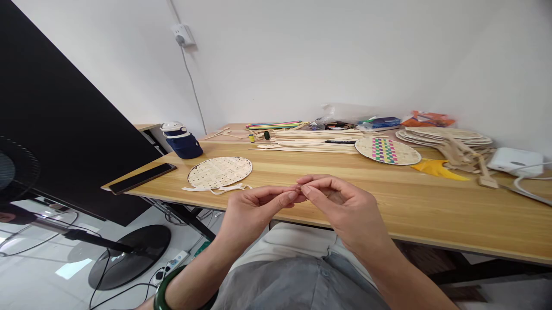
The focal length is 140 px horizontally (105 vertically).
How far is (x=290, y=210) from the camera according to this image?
288 millimetres

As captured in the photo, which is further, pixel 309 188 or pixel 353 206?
pixel 309 188

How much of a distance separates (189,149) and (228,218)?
0.47m

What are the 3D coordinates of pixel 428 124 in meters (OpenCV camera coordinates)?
(0.688, -0.186, 0.608)

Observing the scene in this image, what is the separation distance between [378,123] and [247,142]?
2.067 feet

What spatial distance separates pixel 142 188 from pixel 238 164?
11.58 inches

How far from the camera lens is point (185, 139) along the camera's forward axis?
502mm

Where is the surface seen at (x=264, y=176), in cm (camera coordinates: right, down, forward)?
(-3.0, 8.2, 40.2)

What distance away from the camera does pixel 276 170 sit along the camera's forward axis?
0.42 meters

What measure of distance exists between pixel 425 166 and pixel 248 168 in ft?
1.72

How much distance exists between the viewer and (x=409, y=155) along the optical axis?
44.7cm

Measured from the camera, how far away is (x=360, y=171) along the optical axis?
39.0 cm

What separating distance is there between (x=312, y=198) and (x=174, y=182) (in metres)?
0.44

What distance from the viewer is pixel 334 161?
0.44 m

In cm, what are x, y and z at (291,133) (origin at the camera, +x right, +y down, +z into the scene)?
(7.8, -13.6, 62.1)

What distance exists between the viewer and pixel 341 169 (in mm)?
407

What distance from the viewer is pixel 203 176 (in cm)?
42.4

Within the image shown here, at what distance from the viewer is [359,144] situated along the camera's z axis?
0.50 meters

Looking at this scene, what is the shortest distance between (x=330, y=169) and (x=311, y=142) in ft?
0.64
